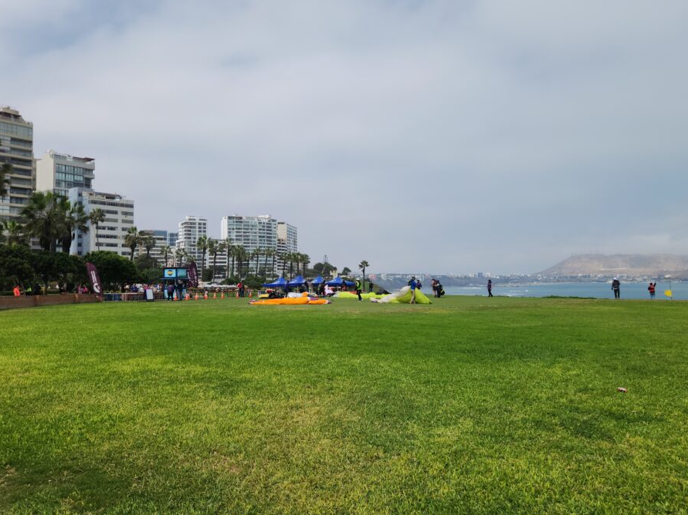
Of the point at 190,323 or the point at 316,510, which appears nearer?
the point at 316,510

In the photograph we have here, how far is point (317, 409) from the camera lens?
6046 mm

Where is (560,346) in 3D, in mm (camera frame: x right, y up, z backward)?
(5127, -2121, -11194)

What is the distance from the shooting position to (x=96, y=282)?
39.1 metres

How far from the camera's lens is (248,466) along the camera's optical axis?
434 centimetres

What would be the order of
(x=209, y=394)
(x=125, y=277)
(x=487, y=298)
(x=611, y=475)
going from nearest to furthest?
(x=611, y=475)
(x=209, y=394)
(x=487, y=298)
(x=125, y=277)

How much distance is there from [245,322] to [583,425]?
1365cm

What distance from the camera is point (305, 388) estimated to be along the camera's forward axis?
23.3ft

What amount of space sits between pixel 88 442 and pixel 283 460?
2219 mm

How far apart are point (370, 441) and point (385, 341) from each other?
736cm

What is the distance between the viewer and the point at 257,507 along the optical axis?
361 centimetres

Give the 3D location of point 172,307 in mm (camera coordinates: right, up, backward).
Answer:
(-10870, -3176, -29139)

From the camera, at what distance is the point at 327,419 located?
5.67m

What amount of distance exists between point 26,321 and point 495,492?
20390 mm

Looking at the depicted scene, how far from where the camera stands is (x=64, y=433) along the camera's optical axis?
518 centimetres

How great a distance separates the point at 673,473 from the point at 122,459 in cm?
507

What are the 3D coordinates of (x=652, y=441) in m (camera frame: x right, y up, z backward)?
(3.20, -1.92, -4.96)

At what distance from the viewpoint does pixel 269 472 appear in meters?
4.21

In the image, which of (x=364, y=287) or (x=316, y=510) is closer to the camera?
(x=316, y=510)

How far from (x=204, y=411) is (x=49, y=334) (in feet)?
35.0

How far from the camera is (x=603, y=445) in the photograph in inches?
191

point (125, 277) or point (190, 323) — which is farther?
point (125, 277)

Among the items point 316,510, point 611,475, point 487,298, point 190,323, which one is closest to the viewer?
point 316,510
